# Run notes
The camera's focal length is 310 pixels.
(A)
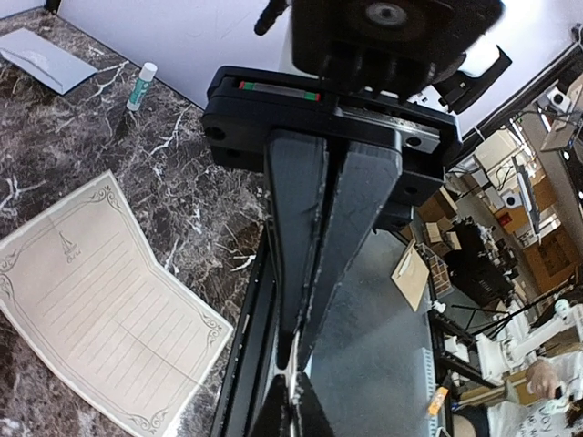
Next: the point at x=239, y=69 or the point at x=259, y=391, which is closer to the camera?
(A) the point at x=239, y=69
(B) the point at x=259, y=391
(A)
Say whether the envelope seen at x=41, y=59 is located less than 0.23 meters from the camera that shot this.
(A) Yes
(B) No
(B)
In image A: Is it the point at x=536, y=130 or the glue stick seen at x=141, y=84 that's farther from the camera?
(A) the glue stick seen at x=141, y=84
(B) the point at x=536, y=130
(B)
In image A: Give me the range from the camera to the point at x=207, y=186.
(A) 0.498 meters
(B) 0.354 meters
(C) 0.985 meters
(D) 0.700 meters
(A)
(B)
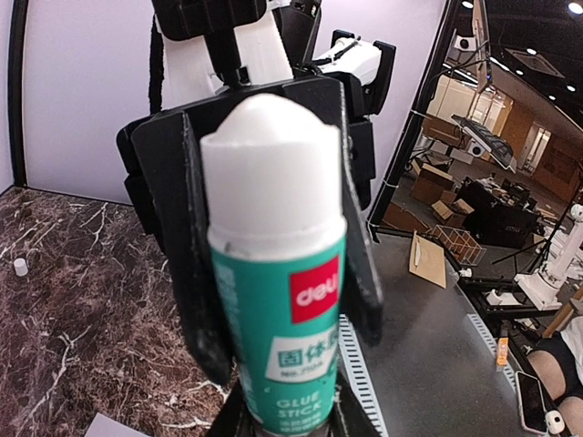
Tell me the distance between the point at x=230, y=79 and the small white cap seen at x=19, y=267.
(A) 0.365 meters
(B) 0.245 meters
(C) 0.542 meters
(C)
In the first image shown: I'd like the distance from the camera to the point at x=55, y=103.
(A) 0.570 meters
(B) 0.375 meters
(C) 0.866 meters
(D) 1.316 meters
(B)
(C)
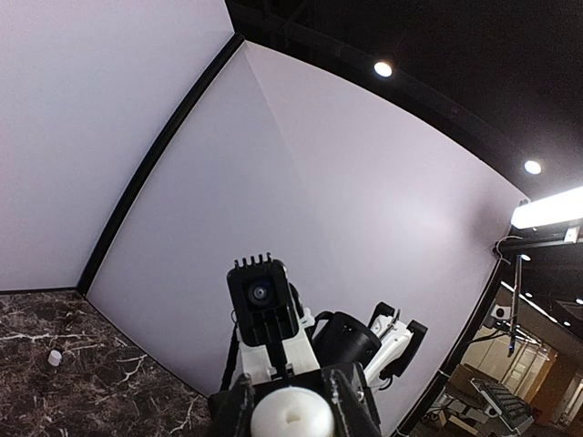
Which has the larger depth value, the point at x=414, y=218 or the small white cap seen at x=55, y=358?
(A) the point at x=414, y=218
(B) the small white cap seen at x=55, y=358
(A)
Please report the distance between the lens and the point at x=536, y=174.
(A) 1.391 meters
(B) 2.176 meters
(B)
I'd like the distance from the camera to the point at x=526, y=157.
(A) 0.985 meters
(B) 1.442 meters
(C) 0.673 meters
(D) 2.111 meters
(D)
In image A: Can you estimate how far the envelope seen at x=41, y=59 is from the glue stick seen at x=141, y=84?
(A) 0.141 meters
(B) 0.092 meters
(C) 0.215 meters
(C)
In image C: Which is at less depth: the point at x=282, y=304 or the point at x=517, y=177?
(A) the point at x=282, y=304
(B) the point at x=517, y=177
(A)
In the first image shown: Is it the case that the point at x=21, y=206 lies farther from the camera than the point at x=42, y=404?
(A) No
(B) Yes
(B)
